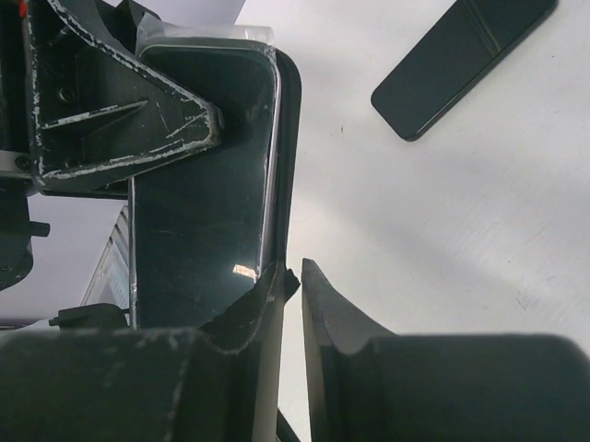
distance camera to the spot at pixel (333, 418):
0.061 metres
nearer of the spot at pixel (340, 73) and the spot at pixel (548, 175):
The spot at pixel (548, 175)
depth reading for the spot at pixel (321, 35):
0.397 metres
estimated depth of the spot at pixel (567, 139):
0.234 metres
